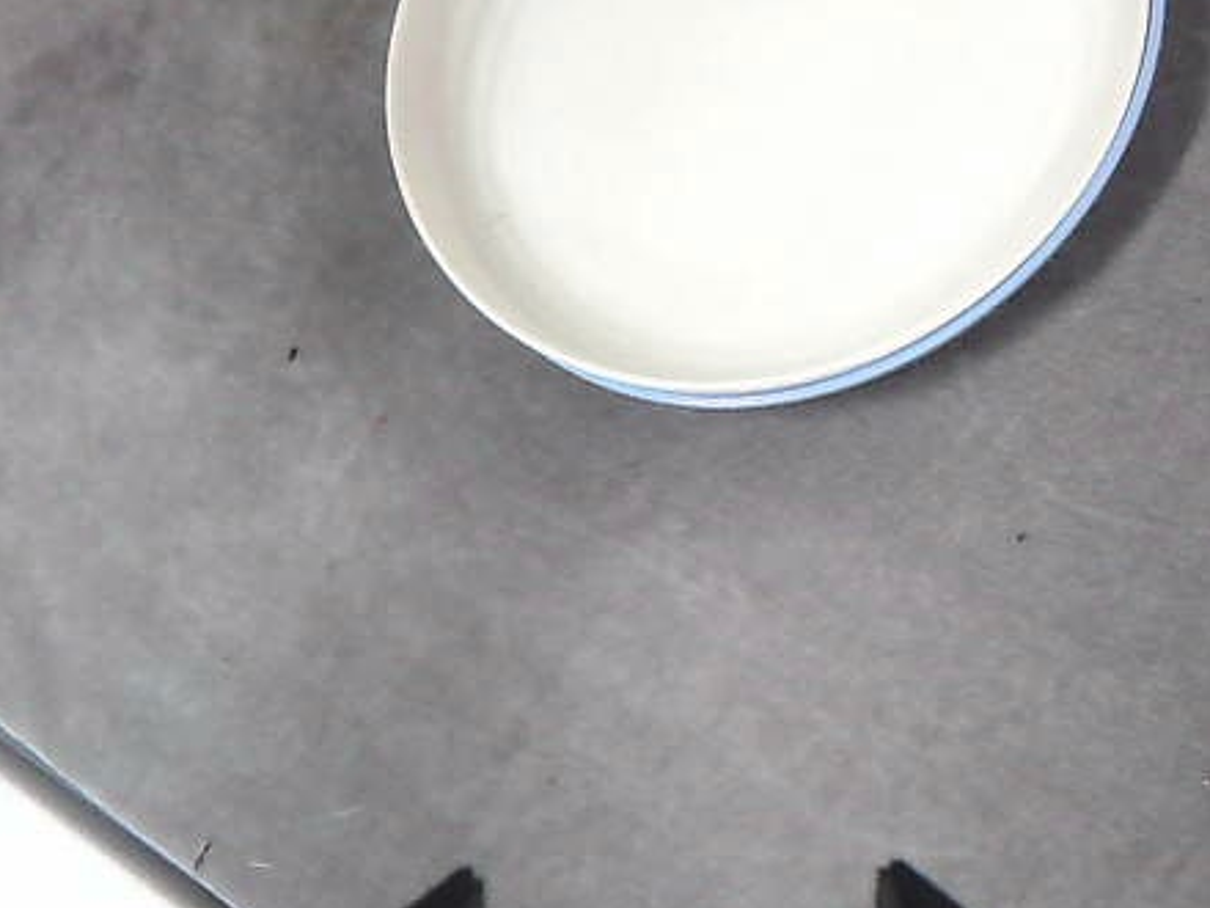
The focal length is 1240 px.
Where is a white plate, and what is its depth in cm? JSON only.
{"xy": [735, 180], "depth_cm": 34.9}
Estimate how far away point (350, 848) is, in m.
0.35
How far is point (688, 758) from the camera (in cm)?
32.4
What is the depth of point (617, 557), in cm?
34.3
